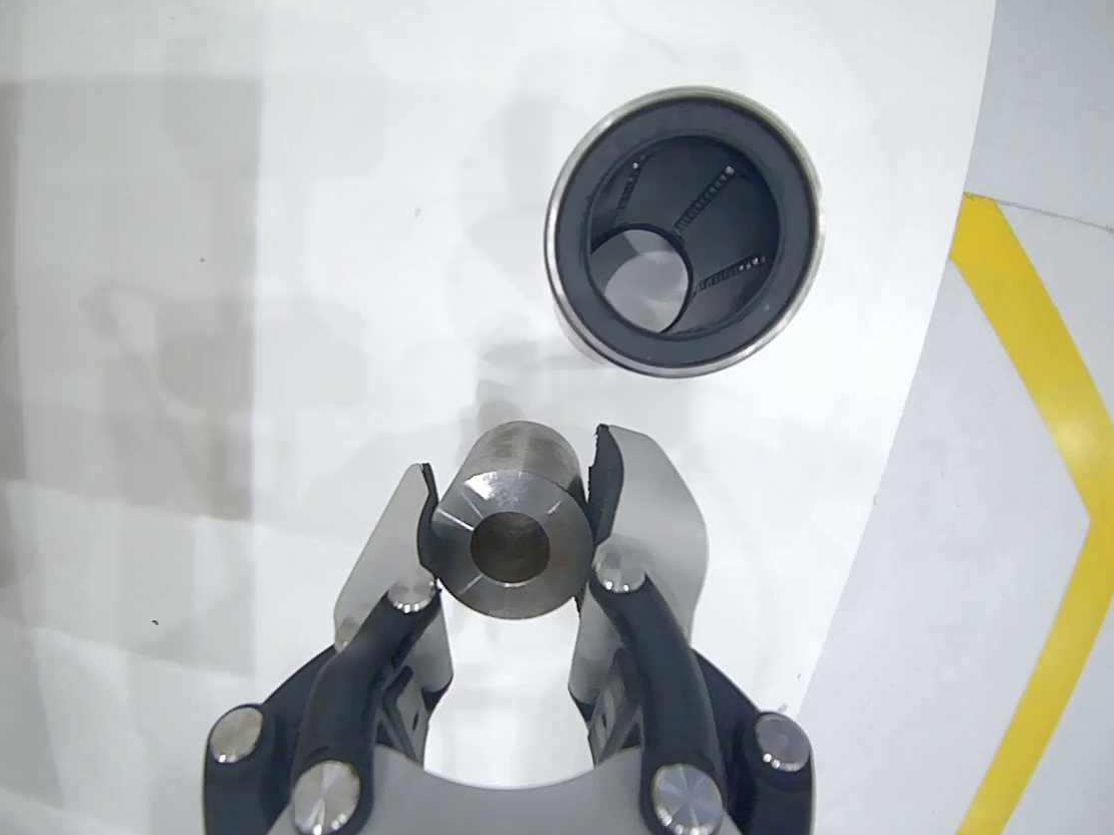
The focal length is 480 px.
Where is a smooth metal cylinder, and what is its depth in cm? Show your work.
Pixel: (510, 523)
Edge pixels: (431, 525), (586, 515)
Size in the image = sqrt((586 - 431)**2 + (525 - 515)**2) = 155 px
True size ~ 3.3 cm
Depth = focal length * true size / size in the image = 480 * 3.3 / 155 = 10.2 cm
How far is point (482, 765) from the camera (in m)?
0.205
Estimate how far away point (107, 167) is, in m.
0.162
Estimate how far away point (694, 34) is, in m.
0.133
